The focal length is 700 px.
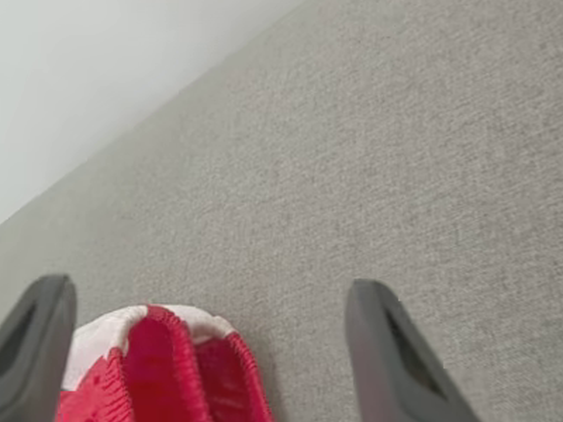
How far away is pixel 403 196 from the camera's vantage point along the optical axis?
0.936ft

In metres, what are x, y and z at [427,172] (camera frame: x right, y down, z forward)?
(0.057, -0.015, 0.283)

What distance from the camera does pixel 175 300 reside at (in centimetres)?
36.3

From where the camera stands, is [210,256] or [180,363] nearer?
[180,363]

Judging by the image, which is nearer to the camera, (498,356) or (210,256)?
(498,356)

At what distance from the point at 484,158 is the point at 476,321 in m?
0.065

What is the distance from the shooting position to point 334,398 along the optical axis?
26.1 centimetres

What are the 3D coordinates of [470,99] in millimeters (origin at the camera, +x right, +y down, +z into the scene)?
(75, -45, 287)

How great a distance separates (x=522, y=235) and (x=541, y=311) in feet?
0.093

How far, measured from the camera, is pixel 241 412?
10.41 inches

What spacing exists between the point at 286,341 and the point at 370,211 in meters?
0.064

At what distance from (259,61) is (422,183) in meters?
0.209

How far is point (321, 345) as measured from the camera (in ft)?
0.904

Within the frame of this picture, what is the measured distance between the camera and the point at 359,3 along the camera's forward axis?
403mm

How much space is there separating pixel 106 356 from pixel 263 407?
63 millimetres

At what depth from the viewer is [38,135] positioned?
2.638 ft

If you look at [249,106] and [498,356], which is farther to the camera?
[249,106]

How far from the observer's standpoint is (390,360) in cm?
9.1

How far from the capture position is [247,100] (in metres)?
0.430

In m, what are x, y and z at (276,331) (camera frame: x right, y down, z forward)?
(-0.003, 0.051, 0.297)

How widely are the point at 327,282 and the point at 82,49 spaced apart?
0.514 metres
